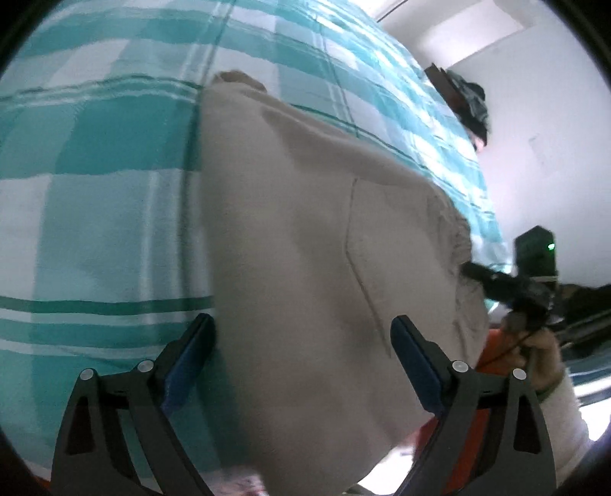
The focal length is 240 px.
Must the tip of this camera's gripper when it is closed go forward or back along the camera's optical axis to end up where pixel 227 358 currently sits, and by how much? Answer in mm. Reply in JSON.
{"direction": "back", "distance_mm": 31}

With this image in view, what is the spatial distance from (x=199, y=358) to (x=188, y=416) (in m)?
0.040

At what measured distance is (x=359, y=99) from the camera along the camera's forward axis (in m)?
0.257

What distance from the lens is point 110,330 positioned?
0.077 metres

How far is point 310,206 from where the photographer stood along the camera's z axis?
138 mm

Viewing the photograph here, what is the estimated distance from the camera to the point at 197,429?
0.276 feet

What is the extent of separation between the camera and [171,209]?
0.352 feet

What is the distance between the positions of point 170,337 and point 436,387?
114 millimetres

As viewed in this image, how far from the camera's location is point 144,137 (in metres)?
0.105

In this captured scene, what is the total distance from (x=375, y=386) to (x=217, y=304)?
10.4 centimetres

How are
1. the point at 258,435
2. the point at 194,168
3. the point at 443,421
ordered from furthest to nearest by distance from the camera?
the point at 194,168
the point at 258,435
the point at 443,421

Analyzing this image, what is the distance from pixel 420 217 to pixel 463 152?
0.569m

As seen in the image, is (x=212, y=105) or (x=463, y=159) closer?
(x=212, y=105)

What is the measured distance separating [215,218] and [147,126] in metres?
0.079

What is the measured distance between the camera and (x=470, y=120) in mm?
1287

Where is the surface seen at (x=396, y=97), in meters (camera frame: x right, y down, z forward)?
(0.181, -0.295, 0.354)

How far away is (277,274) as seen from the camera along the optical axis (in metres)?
0.112

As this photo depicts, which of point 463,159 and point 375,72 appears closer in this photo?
point 375,72

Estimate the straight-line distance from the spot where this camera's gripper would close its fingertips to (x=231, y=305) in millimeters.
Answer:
43

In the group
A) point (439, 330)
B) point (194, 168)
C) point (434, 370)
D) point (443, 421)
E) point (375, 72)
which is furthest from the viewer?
point (375, 72)

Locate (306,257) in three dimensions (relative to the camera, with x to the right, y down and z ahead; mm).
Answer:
(2, 3, 125)

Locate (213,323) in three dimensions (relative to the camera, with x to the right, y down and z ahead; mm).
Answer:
(-41, 33, 100)

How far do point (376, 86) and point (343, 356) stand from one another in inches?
15.89

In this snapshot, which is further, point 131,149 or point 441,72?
point 441,72

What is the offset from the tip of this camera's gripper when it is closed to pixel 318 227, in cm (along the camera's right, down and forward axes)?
(1.0, -4.9, 0.5)

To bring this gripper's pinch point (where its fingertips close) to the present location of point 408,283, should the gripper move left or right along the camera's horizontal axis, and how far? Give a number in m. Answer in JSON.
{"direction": "right", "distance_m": 0.079}

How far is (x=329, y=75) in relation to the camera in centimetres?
23.6
